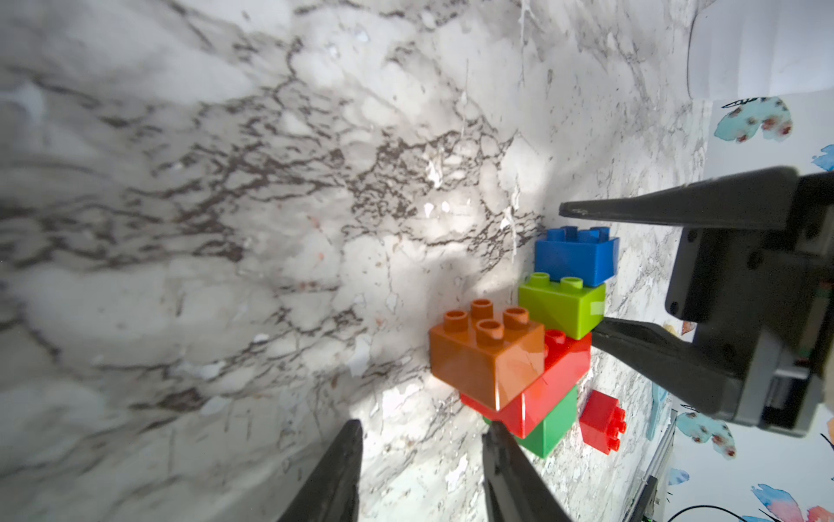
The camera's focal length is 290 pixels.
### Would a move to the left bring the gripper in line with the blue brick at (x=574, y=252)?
no

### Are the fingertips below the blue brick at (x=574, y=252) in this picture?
Yes.

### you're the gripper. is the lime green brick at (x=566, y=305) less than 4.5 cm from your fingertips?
no

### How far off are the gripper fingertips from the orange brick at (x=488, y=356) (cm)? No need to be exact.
3 cm from the fingertips.

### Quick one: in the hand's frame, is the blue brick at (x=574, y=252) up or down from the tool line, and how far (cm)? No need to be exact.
Go 3 cm up.

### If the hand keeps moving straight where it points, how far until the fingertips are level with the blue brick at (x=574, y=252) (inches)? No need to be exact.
3 in forward.

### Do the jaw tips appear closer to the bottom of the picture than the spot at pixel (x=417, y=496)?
No.

